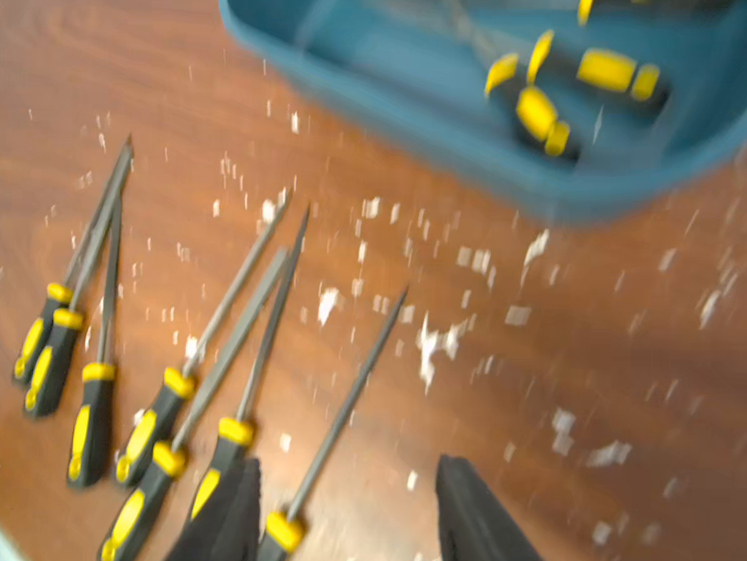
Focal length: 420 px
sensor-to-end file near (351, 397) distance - 20.8cm
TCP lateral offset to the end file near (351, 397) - 0.8cm to the right
